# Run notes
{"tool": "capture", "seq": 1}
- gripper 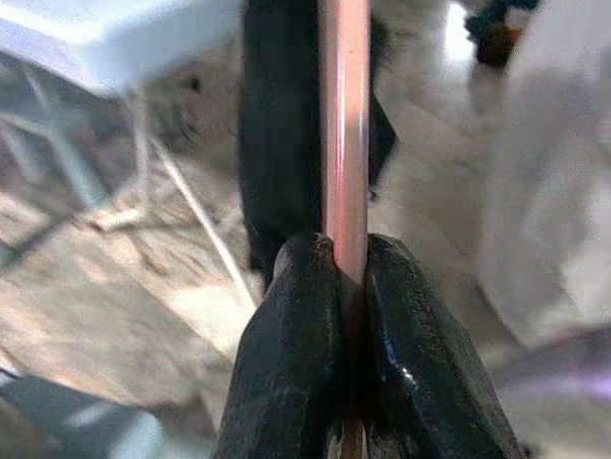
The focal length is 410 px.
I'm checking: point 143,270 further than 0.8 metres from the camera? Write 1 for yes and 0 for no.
1
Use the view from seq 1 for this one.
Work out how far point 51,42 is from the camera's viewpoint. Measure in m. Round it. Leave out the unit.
0.33
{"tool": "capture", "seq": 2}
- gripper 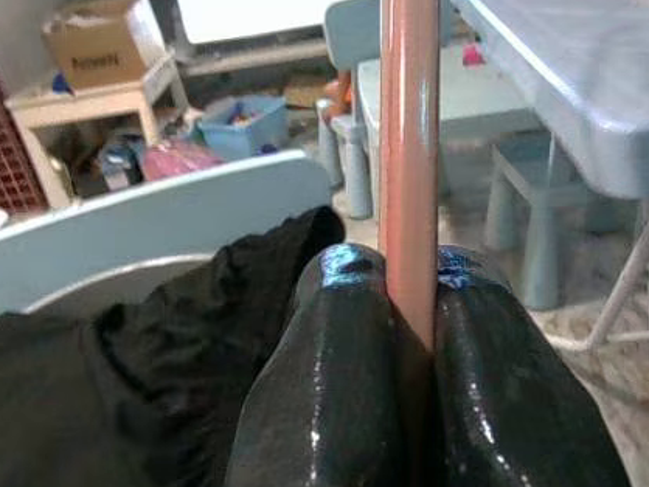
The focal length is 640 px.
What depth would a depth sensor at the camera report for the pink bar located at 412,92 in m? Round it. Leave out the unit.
0.08
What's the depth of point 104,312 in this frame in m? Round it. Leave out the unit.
0.58
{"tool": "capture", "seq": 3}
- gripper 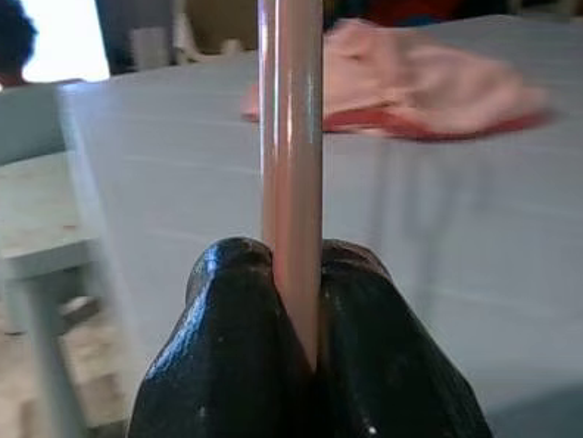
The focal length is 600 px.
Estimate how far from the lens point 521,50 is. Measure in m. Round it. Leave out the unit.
0.79
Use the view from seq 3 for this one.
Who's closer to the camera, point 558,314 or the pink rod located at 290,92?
pink rod located at 290,92
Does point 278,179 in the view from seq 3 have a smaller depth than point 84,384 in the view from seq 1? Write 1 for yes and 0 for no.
1
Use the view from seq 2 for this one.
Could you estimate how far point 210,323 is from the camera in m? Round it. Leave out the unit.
0.51
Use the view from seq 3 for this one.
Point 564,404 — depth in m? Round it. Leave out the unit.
0.24
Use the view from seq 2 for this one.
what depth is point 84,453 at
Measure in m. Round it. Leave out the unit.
0.41
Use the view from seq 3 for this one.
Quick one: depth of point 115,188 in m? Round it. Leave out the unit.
0.48
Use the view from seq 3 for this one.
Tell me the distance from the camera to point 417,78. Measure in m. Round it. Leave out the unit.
0.51
